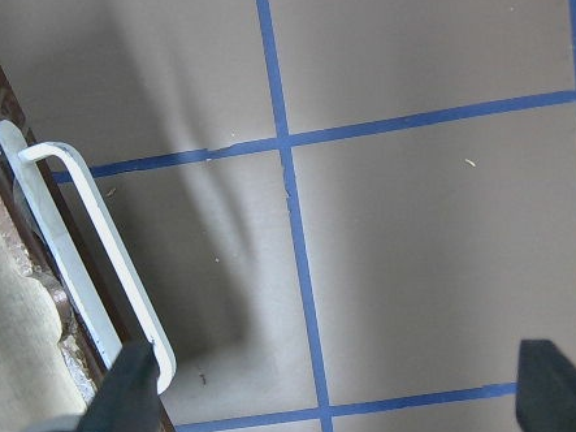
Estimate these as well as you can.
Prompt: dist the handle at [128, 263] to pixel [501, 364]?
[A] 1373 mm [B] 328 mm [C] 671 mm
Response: [B]

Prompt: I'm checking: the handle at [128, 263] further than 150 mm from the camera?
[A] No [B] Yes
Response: [B]

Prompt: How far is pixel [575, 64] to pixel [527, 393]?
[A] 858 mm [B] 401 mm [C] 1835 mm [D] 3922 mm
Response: [B]

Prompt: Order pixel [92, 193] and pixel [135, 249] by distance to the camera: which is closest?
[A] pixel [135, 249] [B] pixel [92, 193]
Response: [B]

